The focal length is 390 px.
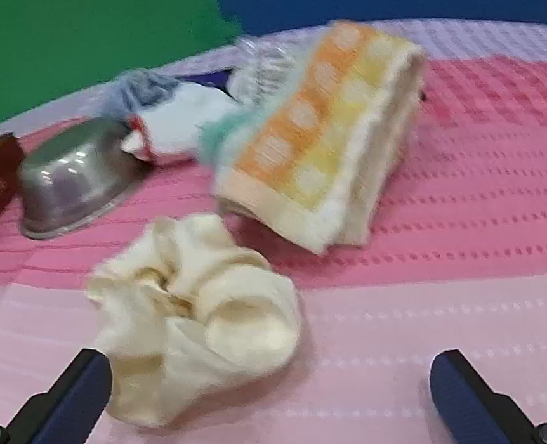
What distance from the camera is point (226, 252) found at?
5.93 inches

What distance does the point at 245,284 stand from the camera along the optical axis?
138 millimetres

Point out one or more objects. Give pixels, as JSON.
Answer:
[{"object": "cream scrunchie", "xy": [194, 311]}]

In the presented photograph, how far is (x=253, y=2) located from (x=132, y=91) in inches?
11.92

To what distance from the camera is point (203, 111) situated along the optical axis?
285mm

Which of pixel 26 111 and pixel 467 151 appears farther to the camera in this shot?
pixel 26 111

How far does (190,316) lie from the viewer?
5.70 inches

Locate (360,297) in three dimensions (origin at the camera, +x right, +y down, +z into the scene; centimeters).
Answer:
(3.5, 3.0, 15.3)

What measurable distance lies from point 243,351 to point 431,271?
0.279 feet

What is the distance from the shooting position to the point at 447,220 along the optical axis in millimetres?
175

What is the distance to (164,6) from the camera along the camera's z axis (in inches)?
19.81

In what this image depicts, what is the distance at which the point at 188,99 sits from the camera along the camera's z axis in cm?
29.5

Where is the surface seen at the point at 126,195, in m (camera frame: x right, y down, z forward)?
(-0.102, -0.019, 0.260)

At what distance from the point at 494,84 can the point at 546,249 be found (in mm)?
204

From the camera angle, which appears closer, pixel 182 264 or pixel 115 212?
pixel 182 264

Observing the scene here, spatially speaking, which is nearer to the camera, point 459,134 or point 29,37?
point 459,134

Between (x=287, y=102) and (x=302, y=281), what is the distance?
83mm

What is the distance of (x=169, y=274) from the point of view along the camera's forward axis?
15.1 centimetres
